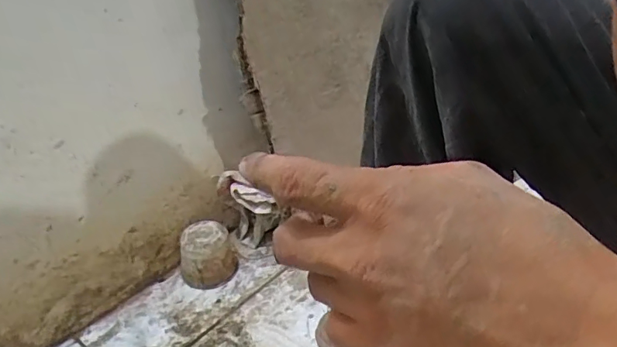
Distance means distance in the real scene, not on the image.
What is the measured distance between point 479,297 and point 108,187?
2.187 feet

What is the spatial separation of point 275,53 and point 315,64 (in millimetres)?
76

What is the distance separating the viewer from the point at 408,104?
42.5cm

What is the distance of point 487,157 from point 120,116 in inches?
21.21

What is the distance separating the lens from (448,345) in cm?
18.9

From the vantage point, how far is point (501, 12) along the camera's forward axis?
13.64 inches

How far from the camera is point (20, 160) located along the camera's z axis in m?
0.639

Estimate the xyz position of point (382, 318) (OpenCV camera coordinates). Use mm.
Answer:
(30, 58, 198)

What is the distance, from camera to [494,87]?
375 mm

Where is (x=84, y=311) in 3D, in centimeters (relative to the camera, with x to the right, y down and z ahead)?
(-33.4, 20.6, 73.6)

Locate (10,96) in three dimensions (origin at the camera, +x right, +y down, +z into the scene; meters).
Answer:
(-0.374, -0.097, 0.620)

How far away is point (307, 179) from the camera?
212mm

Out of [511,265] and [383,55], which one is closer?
[511,265]

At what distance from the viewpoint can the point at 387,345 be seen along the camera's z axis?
0.666 feet

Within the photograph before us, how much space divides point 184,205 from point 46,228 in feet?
0.743

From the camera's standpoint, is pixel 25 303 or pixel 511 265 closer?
pixel 511 265

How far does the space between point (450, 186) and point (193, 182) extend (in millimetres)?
705

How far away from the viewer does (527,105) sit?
1.238 feet

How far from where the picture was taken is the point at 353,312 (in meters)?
0.211

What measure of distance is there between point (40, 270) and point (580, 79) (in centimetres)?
68.3

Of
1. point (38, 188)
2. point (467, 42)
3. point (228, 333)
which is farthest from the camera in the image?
point (228, 333)

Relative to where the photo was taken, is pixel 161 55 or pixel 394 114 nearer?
pixel 394 114

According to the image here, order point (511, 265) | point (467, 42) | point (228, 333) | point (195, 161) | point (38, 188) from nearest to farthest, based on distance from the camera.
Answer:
point (511, 265)
point (467, 42)
point (38, 188)
point (228, 333)
point (195, 161)
